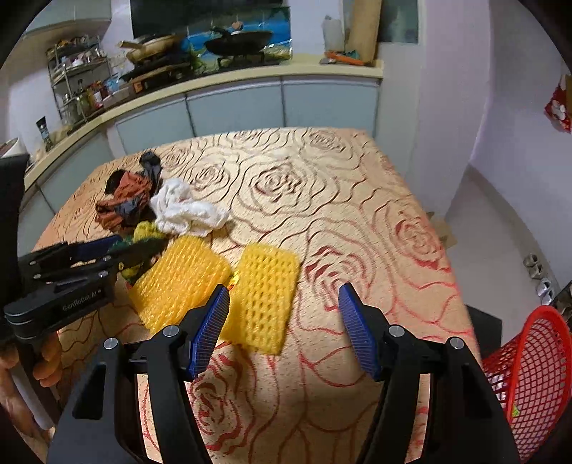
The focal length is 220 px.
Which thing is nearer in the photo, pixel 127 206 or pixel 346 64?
pixel 127 206

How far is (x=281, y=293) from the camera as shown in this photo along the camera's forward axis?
0.463 feet

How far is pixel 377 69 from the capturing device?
60.4 centimetres

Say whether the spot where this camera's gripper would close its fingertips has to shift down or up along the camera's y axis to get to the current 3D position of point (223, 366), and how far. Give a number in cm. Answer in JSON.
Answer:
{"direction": "down", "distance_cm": 4.9}

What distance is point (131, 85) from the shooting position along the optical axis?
0.842 m

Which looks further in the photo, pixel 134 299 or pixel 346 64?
pixel 346 64

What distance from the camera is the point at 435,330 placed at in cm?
12.2

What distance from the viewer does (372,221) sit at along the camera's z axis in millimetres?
202

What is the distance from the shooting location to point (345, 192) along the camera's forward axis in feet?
0.769

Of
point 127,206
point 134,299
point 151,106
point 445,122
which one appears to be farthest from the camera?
point 151,106

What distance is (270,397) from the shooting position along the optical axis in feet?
0.349

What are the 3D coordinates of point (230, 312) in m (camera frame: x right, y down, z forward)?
(-0.035, 0.051, 0.133)

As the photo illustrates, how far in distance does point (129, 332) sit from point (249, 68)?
0.835 metres

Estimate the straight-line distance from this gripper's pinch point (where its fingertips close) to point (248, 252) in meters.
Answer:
0.051

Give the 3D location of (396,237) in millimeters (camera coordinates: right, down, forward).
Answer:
(104, 3, 186)

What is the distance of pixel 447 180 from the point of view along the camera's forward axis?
2.204 feet

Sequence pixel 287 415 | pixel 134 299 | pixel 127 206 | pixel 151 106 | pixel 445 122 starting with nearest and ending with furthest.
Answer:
1. pixel 287 415
2. pixel 134 299
3. pixel 127 206
4. pixel 445 122
5. pixel 151 106

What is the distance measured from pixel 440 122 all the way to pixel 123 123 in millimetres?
1203

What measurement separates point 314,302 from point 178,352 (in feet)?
0.341

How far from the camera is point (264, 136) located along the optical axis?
1.175 feet

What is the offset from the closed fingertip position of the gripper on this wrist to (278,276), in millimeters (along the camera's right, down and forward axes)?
(-5, -7, 22)

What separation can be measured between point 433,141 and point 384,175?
52.4cm

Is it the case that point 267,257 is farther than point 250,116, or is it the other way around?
point 250,116

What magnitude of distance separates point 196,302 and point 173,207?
87 millimetres

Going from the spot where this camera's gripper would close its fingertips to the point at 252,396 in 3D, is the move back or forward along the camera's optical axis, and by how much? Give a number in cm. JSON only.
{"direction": "back", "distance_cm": 2.2}

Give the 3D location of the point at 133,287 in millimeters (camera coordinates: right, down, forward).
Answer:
(-119, 42, 141)

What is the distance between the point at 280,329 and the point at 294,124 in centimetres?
81.4
